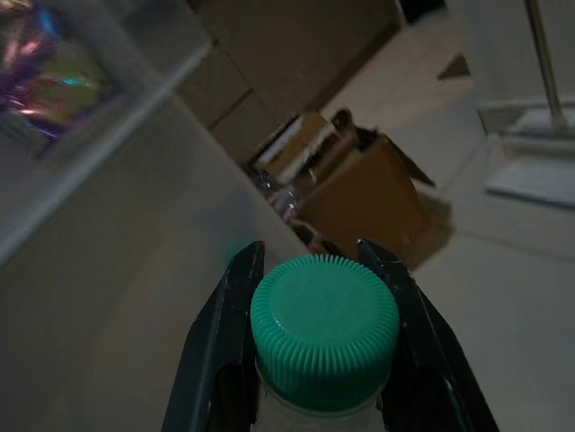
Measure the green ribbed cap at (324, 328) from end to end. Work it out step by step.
True size ≈ 3.0 cm
Edges: (324, 256), (324, 410)
Size in the image = 410 - 256 = 154 px
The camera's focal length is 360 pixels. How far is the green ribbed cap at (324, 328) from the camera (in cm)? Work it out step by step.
Depth = focal length · true size / size in the image = 360 · 3.0 / 154 = 7.0 cm
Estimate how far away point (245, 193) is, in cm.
30.5
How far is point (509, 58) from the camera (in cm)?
86.2
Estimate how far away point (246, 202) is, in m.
0.305
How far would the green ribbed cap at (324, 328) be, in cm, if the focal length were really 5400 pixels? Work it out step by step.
Depth = focal length · true size / size in the image = 5400 · 3.0 / 154 = 105.2 cm
